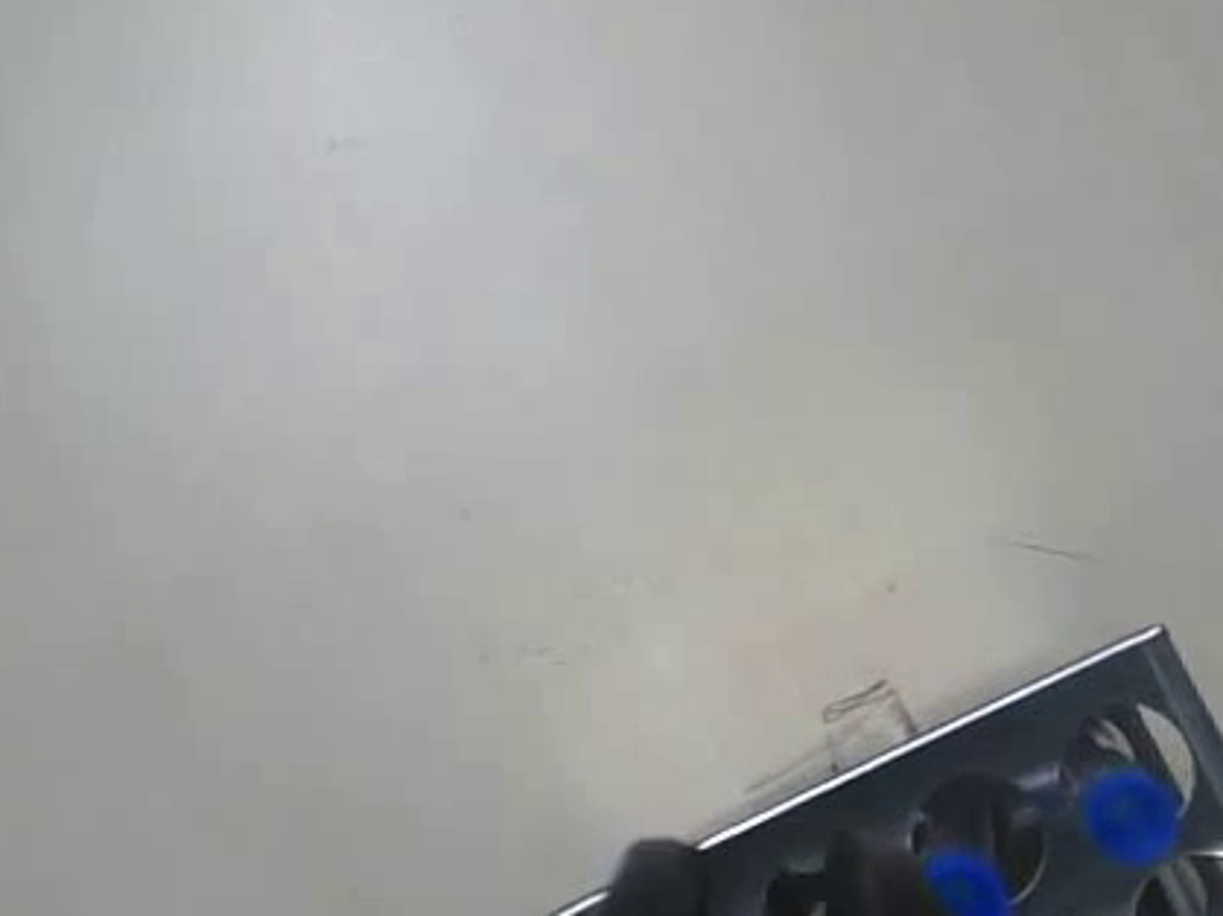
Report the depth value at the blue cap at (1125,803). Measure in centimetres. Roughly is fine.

19 cm.

